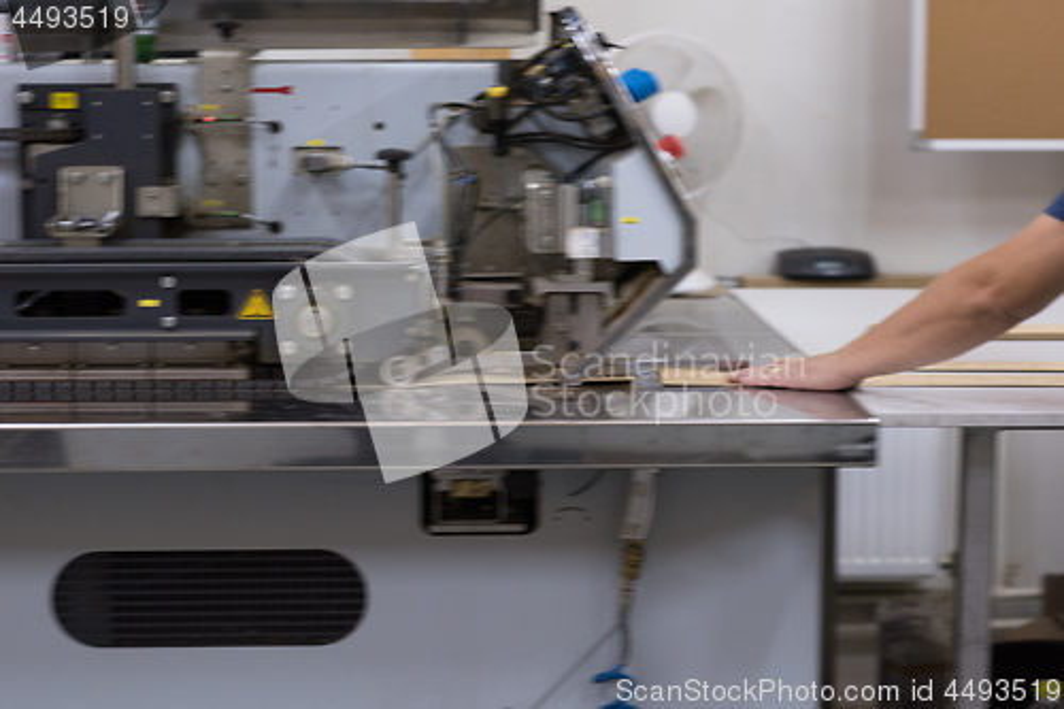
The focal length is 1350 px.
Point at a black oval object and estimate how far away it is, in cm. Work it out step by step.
Pixel: (209, 599)
Edge pixels: (52, 599), (367, 599)
Size in pixels = 367 - 52 = 315 px
Real size ≈ 45.8 cm
Depth = focal length · real size / size in pixels = 1350 · 45.8 / 315 = 196.3 cm
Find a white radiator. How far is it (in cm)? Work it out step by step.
Pixel: (899, 507)
Edge pixels: (865, 580), (935, 431)
Size in pixels = √((935 - 865)² + (580 - 431)²) = 165 px
Real size ≈ 35.0 cm
Depth = focal length · real size / size in pixels = 1350 · 35.0 / 165 = 286.4 cm
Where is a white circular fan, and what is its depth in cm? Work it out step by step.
Pixel: (690, 103)
Edge pixels: (656, 33), (722, 173)
Size in pixels = √((722 - 656)² + (173 - 33)²) = 155 px
Real size ≈ 33.5 cm
Depth = focal length · real size / size in pixels = 1350 · 33.5 / 155 = 291.8 cm
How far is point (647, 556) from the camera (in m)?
1.952
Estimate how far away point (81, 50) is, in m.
2.023
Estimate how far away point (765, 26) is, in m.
2.974
